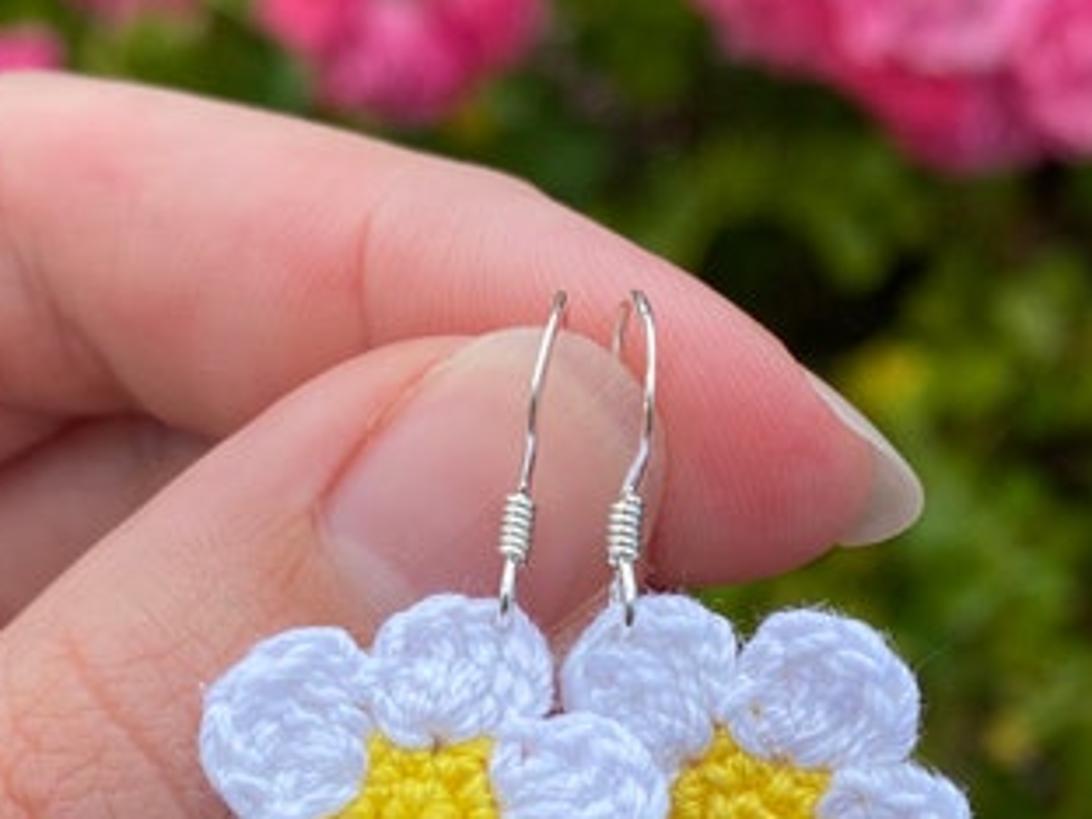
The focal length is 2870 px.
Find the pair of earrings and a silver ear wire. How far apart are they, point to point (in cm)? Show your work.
Pair of earrings: pixel (572, 803), depth ~ 14.1 cm
Silver ear wire: pixel (642, 456), depth ~ 15.2 cm
Gap in the image plane ~ 1.9 cm
Depth gap = 15.2 - 14.1 = 1.1 cm
Straight-line distance = sqrt(gap in the image plane**2 + depth gap**2) = sqrt(1.9**2 + 1.1**2) = 2.2 cm
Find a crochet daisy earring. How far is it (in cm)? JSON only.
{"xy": [425, 813], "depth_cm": 14.6}
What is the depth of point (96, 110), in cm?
19.1
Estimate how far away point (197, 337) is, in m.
0.187
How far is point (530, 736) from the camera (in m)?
0.143
